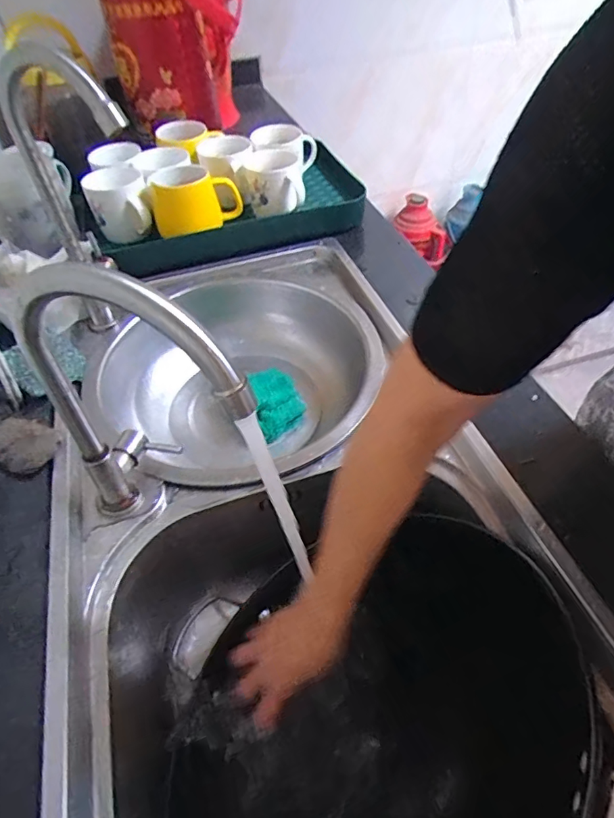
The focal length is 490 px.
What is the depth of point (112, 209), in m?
0.678
